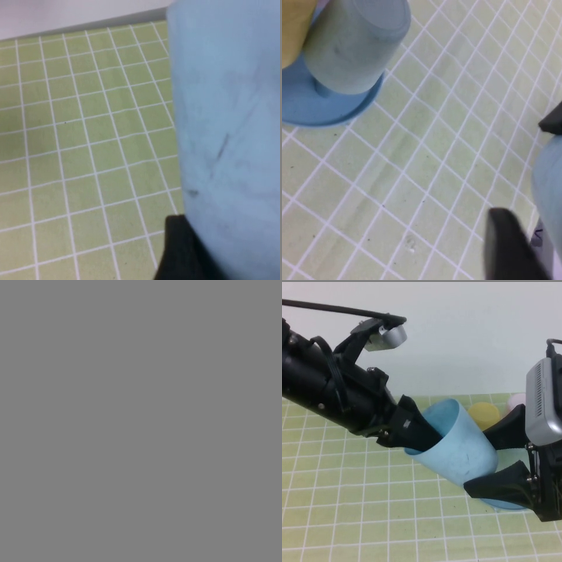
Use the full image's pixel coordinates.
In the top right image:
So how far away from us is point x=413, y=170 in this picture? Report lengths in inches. Roughly 16.5 inches.
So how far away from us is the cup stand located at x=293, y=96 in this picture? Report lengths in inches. Roughly 13.9 inches.
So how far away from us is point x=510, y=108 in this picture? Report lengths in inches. Roughly 21.3 inches.
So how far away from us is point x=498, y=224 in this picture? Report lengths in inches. Roughly 3.9 inches.
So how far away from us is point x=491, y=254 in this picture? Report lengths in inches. Roughly 3.2 inches.
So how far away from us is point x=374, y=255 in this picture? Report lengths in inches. Roughly 14.4 inches.
